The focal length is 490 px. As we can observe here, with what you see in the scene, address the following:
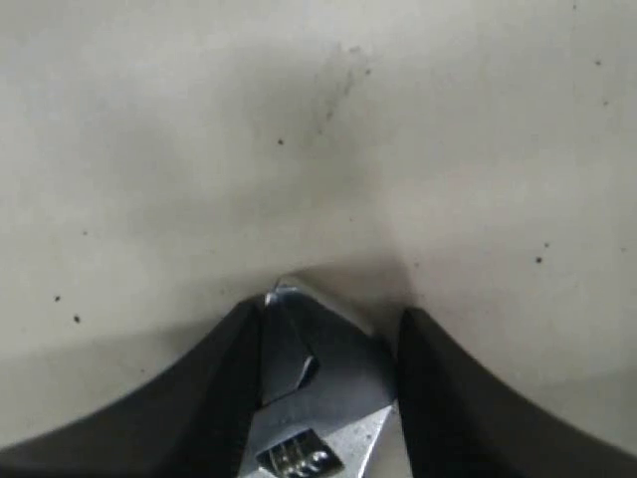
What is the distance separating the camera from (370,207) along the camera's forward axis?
0.355 ft

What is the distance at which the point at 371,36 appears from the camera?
9.9 cm

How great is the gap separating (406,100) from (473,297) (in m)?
0.05

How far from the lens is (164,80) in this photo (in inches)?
3.96

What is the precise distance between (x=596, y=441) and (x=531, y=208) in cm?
5.4

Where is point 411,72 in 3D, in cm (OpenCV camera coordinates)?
(1.9, -3.0, 10.1)

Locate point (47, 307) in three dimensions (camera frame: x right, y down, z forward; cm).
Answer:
(-6.2, 2.0, 11.3)

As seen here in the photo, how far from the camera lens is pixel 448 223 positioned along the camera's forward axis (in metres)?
0.11

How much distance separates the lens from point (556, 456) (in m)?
0.06

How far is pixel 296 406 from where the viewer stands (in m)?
0.10

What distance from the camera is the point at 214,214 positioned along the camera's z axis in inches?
4.25

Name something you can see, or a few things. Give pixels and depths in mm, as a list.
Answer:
- silver adjustable wrench (319, 397): 103 mm

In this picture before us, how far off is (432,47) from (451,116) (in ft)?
0.05

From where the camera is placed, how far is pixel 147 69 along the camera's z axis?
0.10m

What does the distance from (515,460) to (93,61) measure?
10.0 centimetres
